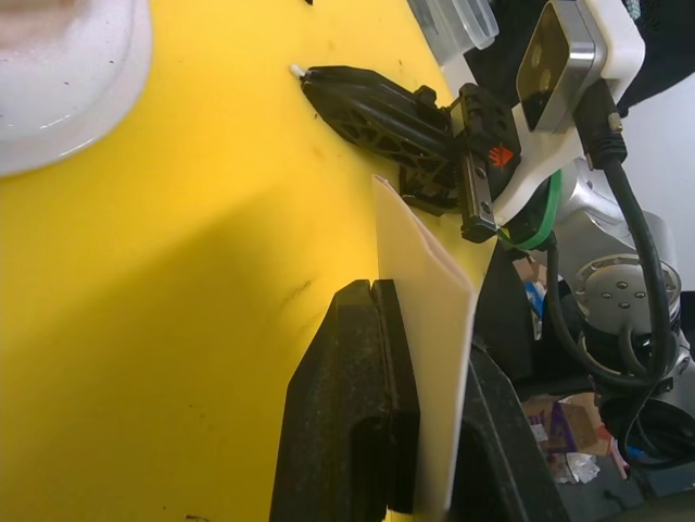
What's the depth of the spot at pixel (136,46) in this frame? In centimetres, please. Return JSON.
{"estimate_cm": 12.2}
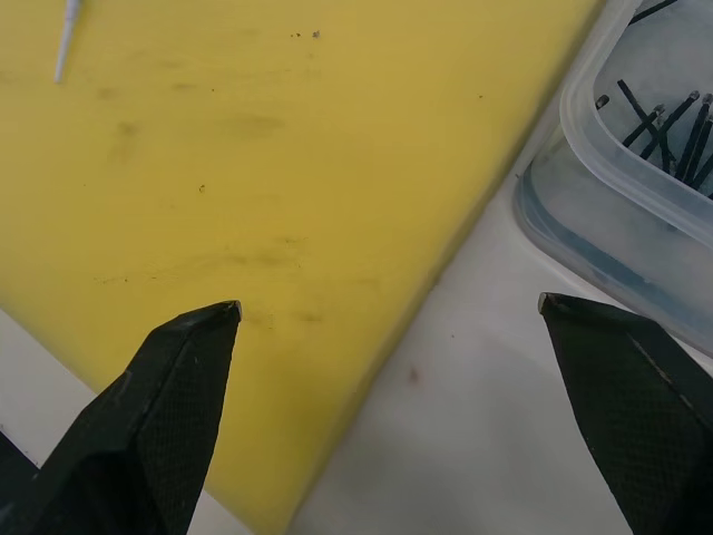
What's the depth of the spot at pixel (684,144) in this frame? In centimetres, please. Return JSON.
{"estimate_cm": 17.9}
